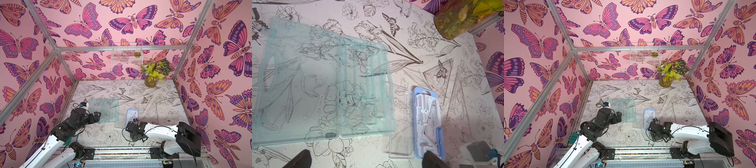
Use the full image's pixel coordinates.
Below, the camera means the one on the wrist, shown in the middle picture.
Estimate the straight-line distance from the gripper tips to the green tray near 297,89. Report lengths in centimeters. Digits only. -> 22.3
